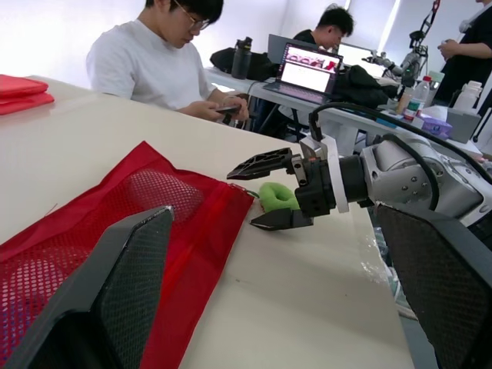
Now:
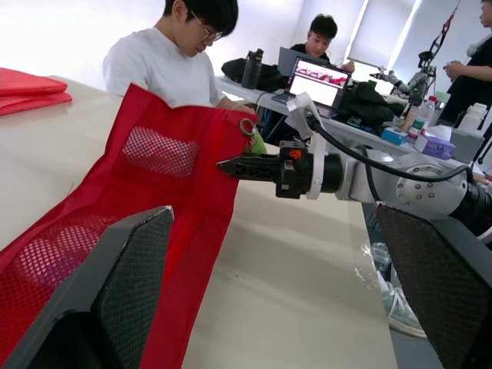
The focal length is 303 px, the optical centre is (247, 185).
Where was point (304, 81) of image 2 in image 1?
[296, 68]
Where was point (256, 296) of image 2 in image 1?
[260, 301]
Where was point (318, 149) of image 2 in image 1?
moved
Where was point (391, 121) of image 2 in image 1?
[386, 103]
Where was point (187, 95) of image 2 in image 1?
[177, 89]
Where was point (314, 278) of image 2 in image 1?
[320, 277]
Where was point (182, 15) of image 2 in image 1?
[165, 5]
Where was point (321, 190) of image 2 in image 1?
moved
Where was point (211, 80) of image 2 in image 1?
[199, 72]
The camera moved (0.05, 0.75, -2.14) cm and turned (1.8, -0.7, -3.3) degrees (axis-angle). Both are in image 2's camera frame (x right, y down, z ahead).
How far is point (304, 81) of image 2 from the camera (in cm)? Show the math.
In image 1: (296, 68)
Lens distortion: small
Corrected for the turn = (296, 68) rotated by (-1.8, 0.7, 3.3) degrees = (306, 82)
Shift in x = 306 − 304 = 2 px, too small to triangulate
Depth ≈ 155.2 cm
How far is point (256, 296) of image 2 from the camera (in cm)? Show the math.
In image 1: (260, 301)
Lens distortion: small
Corrected for the turn = (260, 301) rotated by (-1.8, 0.7, 3.3) degrees = (257, 313)
Shift in y = 313 − 296 = 17 px
Pixels from centre = 313 − 185 = 128 px
Depth = (focal length × move down − pixels from centre × move ahead) / shift = (303 × 0.75 − 128 × (-2.14)) / 17 = (227.25 − (-273.92)) / 17 = 501.17 / 17 = 29.5 cm
